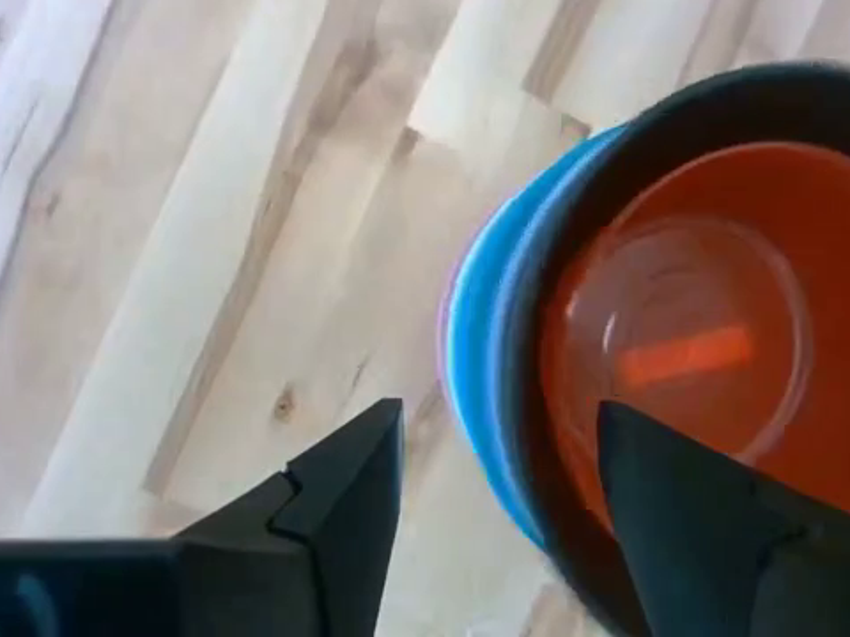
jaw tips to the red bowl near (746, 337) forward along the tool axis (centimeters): 8
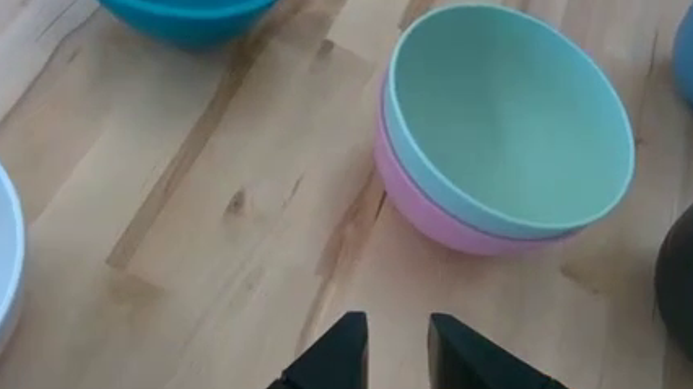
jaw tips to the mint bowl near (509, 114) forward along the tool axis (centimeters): 26
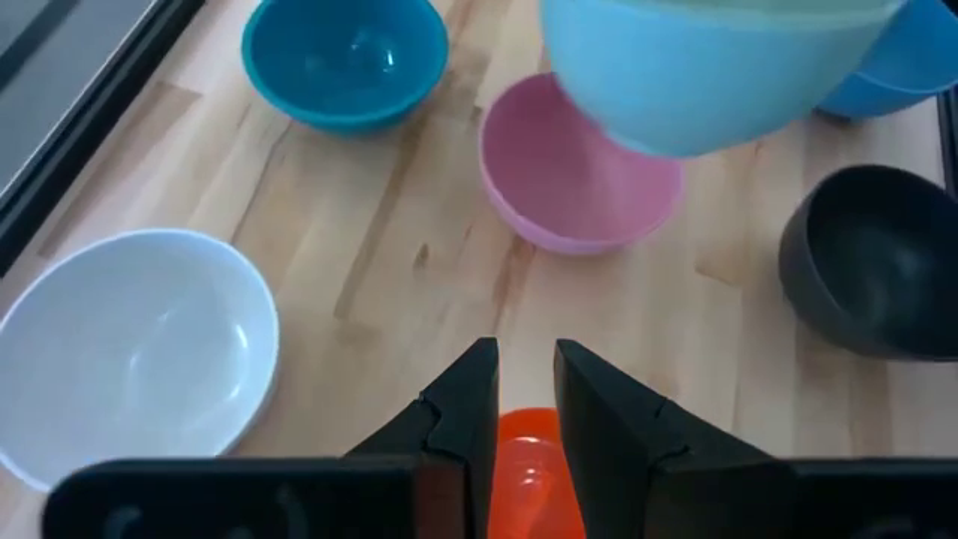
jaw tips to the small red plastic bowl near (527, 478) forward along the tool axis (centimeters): 16
